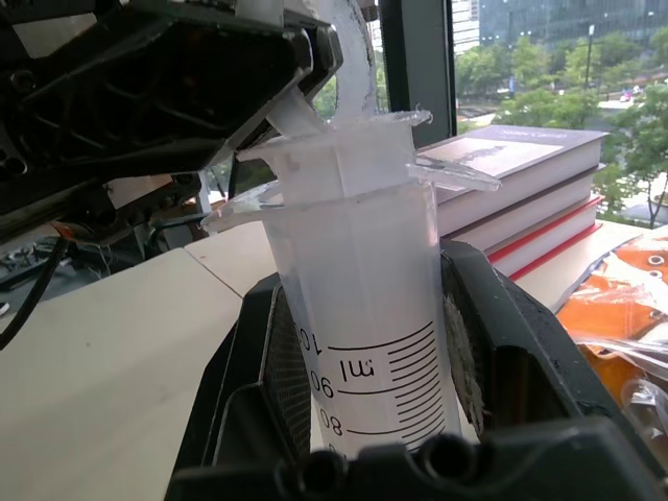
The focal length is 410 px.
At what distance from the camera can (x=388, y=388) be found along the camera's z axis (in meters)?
0.08

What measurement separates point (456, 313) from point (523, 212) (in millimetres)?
355

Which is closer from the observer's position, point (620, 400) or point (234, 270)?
point (620, 400)

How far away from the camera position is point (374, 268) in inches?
2.97

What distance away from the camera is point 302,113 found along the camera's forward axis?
77 mm

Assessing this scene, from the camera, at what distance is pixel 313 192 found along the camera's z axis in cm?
7.4

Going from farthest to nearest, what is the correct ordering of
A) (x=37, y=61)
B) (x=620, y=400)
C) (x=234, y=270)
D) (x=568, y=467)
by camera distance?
(x=234, y=270) → (x=620, y=400) → (x=37, y=61) → (x=568, y=467)

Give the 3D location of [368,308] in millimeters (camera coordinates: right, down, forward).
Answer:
(7, 11, 77)

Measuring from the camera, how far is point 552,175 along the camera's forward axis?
392 mm

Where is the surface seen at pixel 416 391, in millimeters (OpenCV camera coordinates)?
(18, 29, 84)

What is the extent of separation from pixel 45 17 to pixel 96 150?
30mm

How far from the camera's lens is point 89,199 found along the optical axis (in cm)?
8.6

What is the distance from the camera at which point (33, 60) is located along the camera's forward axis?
0.244ft

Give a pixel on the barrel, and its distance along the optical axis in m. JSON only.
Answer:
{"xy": [366, 313], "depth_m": 0.077}

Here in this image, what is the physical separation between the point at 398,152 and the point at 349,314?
0.03 meters

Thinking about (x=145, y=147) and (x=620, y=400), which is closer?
(x=145, y=147)

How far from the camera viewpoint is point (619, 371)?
21.0 cm

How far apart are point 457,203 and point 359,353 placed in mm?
293
